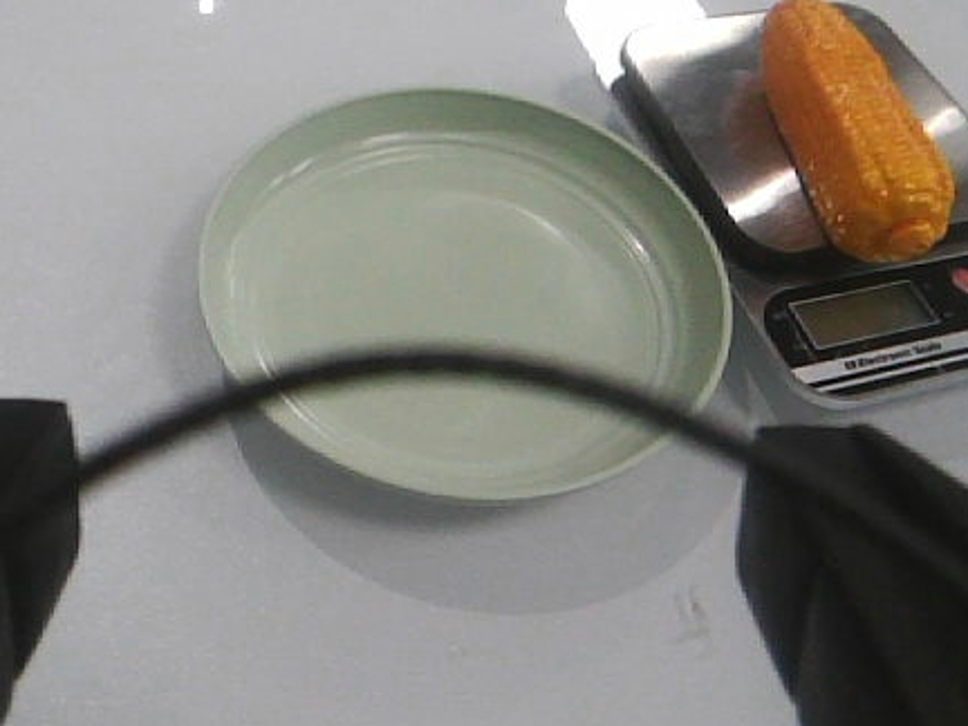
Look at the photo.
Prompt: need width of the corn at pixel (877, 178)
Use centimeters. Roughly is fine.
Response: I'd say 5 centimeters.

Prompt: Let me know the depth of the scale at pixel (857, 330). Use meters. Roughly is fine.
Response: Somewhere near 0.41 meters.

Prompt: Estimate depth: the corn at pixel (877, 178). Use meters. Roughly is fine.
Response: It's about 0.40 meters away.

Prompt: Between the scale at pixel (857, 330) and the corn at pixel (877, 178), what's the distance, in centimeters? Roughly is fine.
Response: Looks like 6 centimeters.

